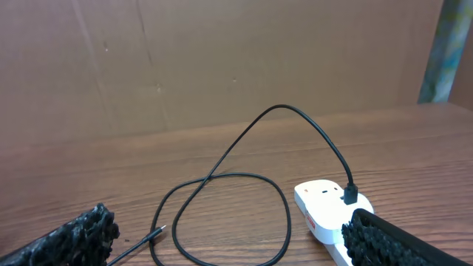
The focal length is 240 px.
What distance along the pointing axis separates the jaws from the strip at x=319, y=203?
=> Approx. 0.143 meters.
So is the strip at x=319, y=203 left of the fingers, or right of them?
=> The answer is right.
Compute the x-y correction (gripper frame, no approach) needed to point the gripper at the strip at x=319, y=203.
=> Move the gripper 0.096 meters to the right and 0.116 meters down.
